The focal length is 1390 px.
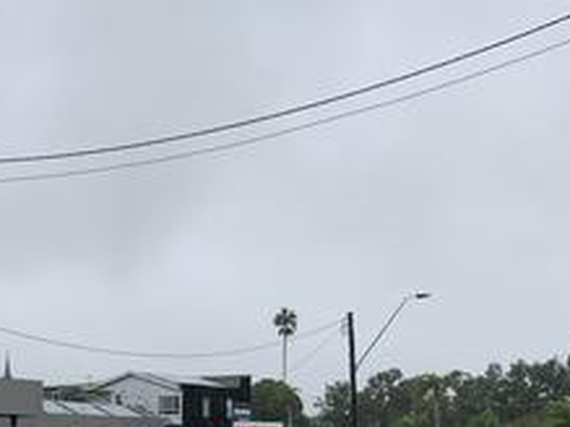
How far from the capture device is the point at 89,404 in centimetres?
6261

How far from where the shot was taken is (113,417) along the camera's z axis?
51132 mm

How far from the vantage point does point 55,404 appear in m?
56.2

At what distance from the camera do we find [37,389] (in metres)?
39.4
